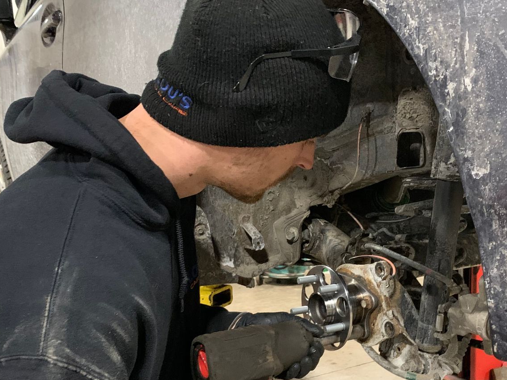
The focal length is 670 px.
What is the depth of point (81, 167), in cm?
74.6
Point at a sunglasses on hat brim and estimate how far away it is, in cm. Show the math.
Position in the image: (332, 54)
Opposite edges: (233, 88), (359, 38)
Size in the image = sqrt((359 - 233)**2 + (88 - 38)**2) = 136 px
Physical size ~ 15.6 cm
Depth = focal length * physical size / size in the image = 670 * 15.6 / 136 = 76.9 cm
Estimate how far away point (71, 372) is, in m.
0.643
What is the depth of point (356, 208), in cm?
142.4
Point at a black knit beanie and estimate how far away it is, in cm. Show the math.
Position in the image: (232, 49)
Opposite edges: (144, 107), (338, 29)
Size in the image = sqrt((338 - 144)**2 + (107 - 29)**2) = 209 px
Physical size ~ 22.6 cm
Depth = focal length * physical size / size in the image = 670 * 22.6 / 209 = 72.4 cm
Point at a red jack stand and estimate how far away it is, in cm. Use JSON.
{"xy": [485, 365], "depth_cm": 190.6}
